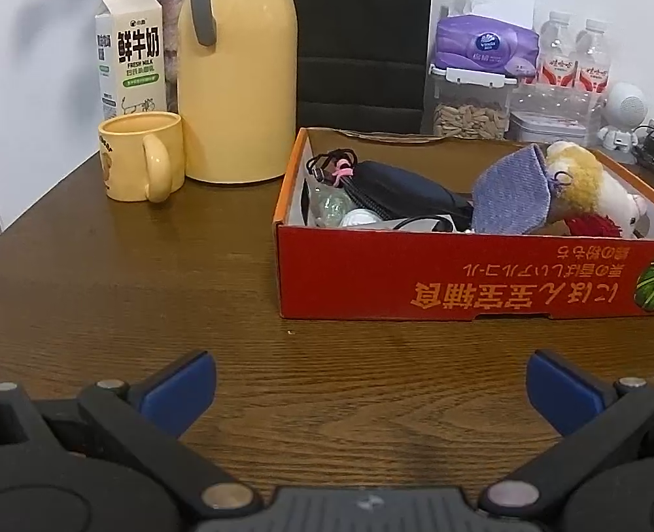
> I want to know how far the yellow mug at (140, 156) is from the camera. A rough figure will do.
Approximately 46 centimetres.
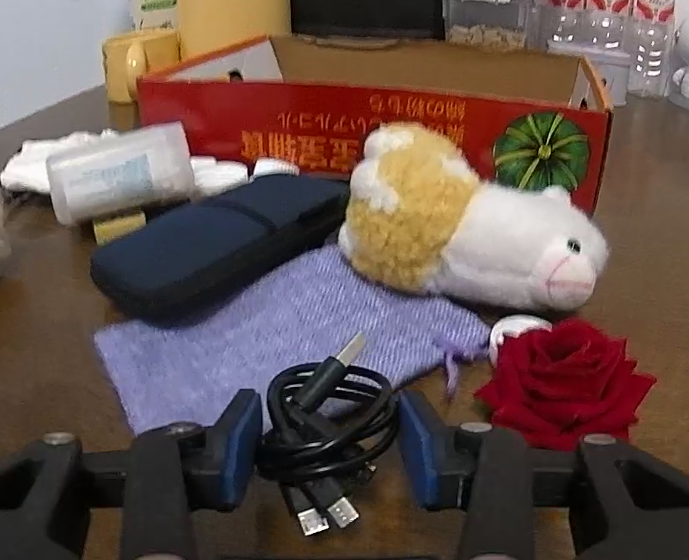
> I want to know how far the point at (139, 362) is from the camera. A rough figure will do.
Approximately 21 centimetres.
